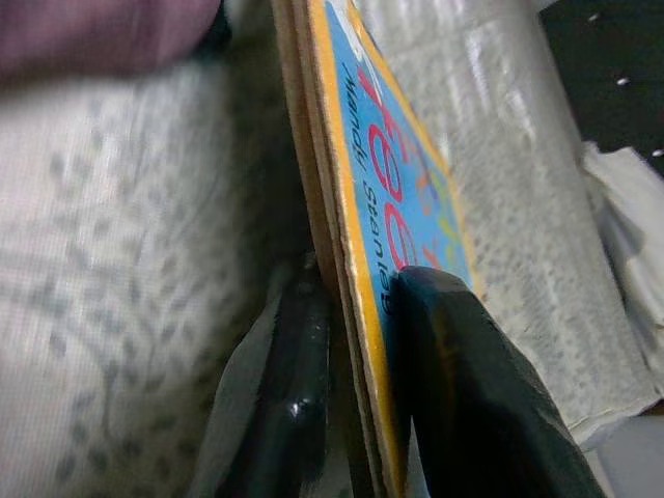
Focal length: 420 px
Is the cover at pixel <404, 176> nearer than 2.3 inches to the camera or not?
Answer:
nope
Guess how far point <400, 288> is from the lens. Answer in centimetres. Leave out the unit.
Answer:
9.1
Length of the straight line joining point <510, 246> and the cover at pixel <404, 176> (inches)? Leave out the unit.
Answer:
6.0
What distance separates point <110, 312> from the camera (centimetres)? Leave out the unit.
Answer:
8.5
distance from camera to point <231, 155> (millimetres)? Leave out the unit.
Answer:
109
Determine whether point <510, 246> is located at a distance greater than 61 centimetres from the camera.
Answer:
nope
